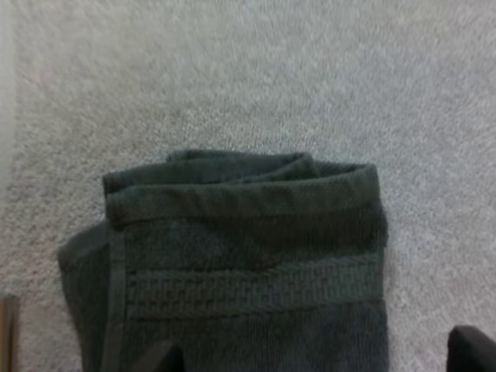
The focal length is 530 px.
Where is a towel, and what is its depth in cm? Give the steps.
Pixel: (241, 258)
Edges: (59, 262), (382, 262)
Size in the image = 382 - 59 = 323 px
Actual size ~ 16.0 cm
Depth = focal length * actual size / size in the image = 530 * 16.0 / 323 = 26.3 cm
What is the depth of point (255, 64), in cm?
27.9
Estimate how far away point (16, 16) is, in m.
0.280
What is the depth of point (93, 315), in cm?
25.7
